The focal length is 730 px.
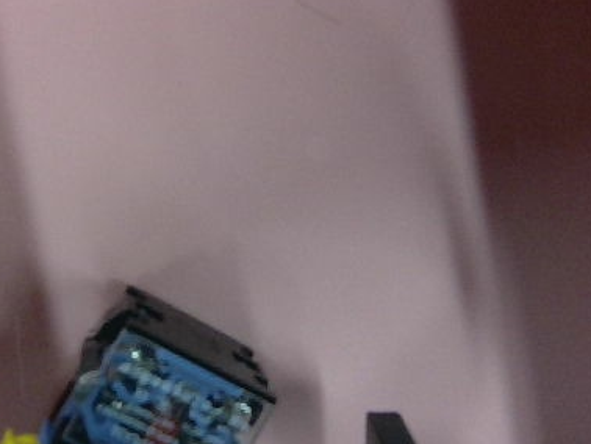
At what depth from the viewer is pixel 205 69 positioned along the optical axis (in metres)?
0.153

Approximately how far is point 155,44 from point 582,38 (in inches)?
3.65

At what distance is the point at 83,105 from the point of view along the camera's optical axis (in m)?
0.151

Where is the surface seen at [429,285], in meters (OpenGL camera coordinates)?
(0.030, -0.014, -0.167)

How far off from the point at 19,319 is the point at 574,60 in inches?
5.29

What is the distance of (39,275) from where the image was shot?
0.155 meters

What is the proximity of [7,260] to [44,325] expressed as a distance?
1.7cm

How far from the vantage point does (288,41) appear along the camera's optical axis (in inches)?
6.10

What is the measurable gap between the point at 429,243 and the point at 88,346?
0.077 meters

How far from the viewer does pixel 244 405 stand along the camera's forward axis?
146mm

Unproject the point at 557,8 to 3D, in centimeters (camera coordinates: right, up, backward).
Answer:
(5.6, 4.6, -16.1)

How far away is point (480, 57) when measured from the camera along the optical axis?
0.528 feet

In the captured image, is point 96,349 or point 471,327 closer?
point 96,349

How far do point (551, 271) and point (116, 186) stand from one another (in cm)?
9.9

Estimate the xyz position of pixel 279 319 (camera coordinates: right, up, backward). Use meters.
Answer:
(-0.004, -0.022, -0.164)

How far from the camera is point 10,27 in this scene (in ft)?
0.481

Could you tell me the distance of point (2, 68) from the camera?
5.81 inches

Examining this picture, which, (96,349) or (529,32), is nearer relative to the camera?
(96,349)

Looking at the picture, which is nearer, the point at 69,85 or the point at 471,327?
the point at 69,85

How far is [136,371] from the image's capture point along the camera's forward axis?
0.456 ft

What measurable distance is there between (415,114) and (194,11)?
0.173 ft
